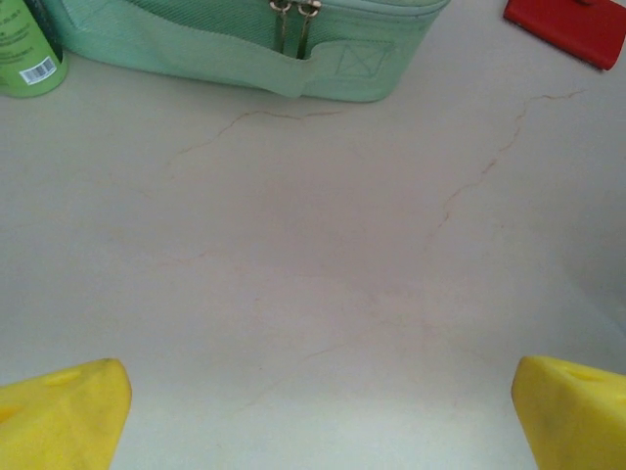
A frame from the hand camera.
Compute the position of the red wallet relative to the camera in centimeters. Axis convention: x right, y down, z forward.
(24.9, -18.6, 34.5)
